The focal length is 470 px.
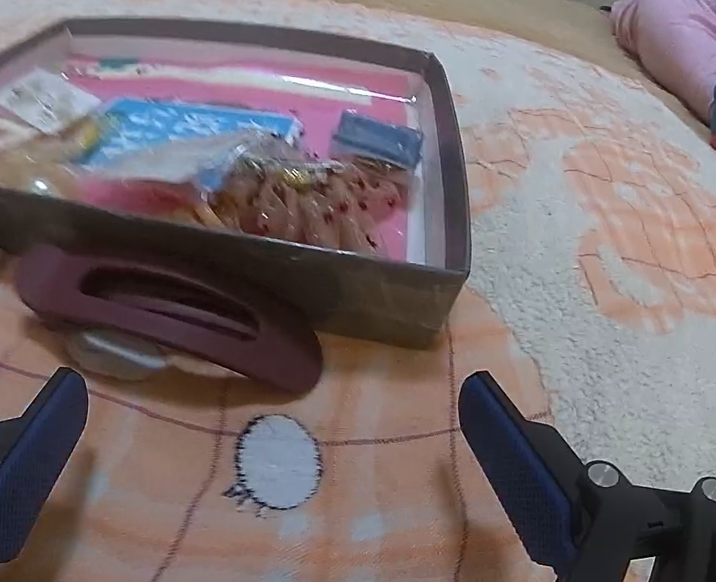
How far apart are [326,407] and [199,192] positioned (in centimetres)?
8.6

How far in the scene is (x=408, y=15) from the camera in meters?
0.52

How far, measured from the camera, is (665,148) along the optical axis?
36.2 cm

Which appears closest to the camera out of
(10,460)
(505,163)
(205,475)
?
(10,460)

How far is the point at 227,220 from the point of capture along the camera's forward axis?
0.516ft

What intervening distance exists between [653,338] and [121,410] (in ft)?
0.70

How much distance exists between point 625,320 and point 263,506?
168 mm

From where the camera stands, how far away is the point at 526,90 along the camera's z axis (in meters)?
0.36

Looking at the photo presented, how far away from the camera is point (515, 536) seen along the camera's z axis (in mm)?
115

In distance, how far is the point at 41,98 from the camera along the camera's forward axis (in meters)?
0.19

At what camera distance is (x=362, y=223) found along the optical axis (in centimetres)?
17.1

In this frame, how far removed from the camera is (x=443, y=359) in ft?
0.53

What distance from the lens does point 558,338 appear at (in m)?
0.17

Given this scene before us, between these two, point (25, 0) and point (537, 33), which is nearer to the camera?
point (25, 0)

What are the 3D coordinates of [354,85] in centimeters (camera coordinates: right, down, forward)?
(0.1, -14.4, 30.6)

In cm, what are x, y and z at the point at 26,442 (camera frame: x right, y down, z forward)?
(-6.1, 3.1, 6.8)

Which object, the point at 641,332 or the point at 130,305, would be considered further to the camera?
the point at 641,332

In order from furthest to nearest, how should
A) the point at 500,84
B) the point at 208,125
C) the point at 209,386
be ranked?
the point at 500,84
the point at 208,125
the point at 209,386

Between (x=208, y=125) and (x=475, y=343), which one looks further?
(x=208, y=125)

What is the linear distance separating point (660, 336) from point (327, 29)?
0.38 m

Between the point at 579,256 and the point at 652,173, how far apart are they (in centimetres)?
17.8

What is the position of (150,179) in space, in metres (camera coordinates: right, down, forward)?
(-0.075, -0.041, 0.154)

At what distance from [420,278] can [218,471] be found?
8.1 cm
